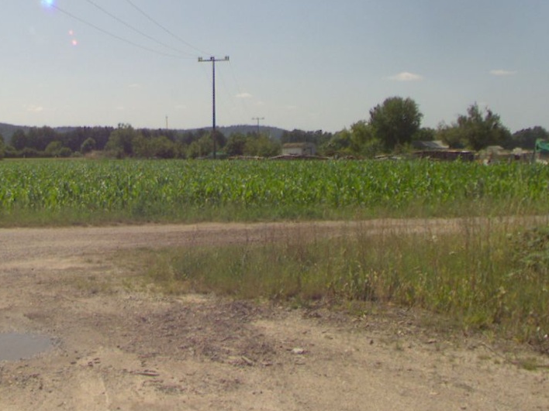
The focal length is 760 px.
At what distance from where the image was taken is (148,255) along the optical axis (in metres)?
11.4

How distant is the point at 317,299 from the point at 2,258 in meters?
5.24

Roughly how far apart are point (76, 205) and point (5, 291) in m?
8.34

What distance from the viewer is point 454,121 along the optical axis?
82.3m

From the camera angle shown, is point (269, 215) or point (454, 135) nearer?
point (269, 215)

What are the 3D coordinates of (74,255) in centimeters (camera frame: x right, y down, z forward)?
(-303, 75, 1129)

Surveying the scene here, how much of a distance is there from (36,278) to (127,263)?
1.72 metres

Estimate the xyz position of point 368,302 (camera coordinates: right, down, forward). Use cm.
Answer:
(86, 89, 772)

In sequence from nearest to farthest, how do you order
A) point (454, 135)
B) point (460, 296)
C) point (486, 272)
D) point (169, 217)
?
point (460, 296) < point (486, 272) < point (169, 217) < point (454, 135)

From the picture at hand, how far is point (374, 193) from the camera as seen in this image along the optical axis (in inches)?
836

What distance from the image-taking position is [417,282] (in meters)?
7.88

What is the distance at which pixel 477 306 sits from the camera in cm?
705

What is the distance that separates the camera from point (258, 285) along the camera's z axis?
8.24 meters

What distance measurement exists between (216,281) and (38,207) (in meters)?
8.57

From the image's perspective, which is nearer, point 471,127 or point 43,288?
point 43,288

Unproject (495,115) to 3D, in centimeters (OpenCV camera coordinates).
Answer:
(2213, -905, 8487)

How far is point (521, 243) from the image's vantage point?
8926mm

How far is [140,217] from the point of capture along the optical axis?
51.4 ft

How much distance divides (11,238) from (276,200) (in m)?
7.32

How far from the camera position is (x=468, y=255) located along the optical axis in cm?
930

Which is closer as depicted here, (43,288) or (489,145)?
(43,288)

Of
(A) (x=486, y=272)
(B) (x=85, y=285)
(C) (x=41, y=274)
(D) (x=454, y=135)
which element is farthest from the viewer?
(D) (x=454, y=135)

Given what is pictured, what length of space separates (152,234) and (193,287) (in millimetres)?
5210
